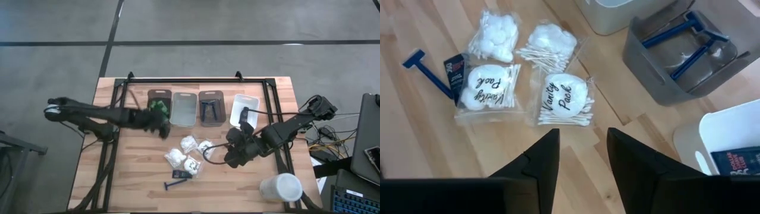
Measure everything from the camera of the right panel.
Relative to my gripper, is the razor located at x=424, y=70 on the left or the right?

Hmm, left.

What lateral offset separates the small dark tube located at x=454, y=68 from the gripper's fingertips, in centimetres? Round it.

Looks like 21 cm left.

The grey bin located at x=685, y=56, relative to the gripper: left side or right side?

For the grey bin located at x=685, y=56, it's right.

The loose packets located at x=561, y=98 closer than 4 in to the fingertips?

no

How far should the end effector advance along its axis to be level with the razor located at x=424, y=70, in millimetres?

Estimated 232 mm.

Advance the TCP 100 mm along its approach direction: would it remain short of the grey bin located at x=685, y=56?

yes

